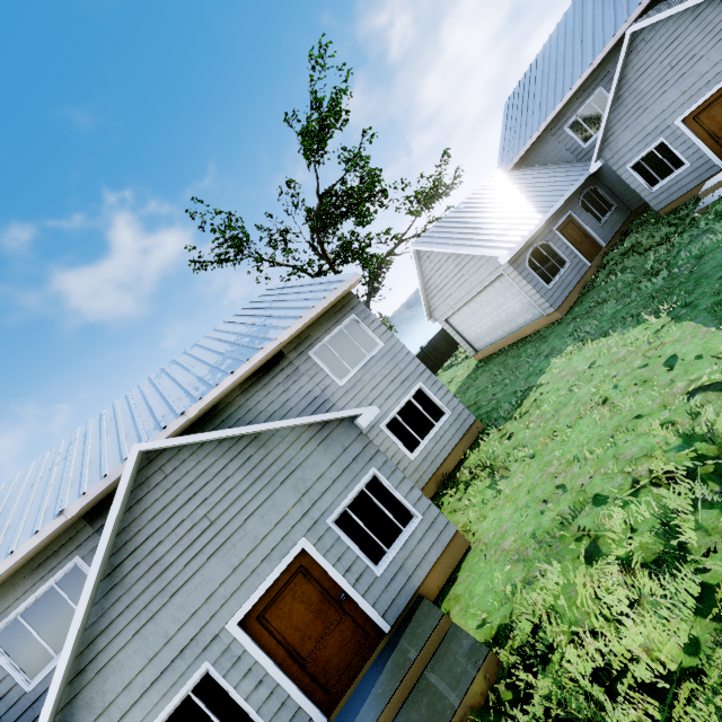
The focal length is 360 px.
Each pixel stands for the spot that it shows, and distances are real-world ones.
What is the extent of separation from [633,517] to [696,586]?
130 centimetres

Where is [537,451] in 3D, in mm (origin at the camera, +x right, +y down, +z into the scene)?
(3977, 2046, 8133)

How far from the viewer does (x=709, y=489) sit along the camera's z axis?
4508 mm

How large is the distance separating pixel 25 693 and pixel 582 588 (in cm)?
1044

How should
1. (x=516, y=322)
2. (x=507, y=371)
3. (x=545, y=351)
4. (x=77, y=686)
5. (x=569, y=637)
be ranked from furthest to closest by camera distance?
(x=516, y=322) → (x=507, y=371) → (x=545, y=351) → (x=77, y=686) → (x=569, y=637)

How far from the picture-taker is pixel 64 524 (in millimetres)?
7621

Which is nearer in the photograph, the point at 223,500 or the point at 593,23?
the point at 223,500

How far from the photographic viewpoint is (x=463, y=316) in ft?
59.7

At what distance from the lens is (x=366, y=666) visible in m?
6.19

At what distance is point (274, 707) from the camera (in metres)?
5.68

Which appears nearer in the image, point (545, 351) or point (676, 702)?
point (676, 702)

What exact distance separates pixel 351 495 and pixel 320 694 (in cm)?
309

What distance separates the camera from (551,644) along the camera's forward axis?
4.68 metres

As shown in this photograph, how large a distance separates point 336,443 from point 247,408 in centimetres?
368

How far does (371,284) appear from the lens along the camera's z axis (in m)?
23.3

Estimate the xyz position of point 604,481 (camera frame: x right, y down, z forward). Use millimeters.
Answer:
(4004, 1979, 5945)

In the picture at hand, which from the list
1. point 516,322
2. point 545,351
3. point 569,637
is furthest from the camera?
point 516,322

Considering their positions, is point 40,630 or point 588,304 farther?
point 588,304

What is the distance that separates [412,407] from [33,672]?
10229mm

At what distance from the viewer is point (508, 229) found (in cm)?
1495

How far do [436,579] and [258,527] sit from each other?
3.51m

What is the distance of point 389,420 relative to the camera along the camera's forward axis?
10.7 metres

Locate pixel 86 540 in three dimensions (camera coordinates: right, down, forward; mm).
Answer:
(-6111, 4003, 8031)
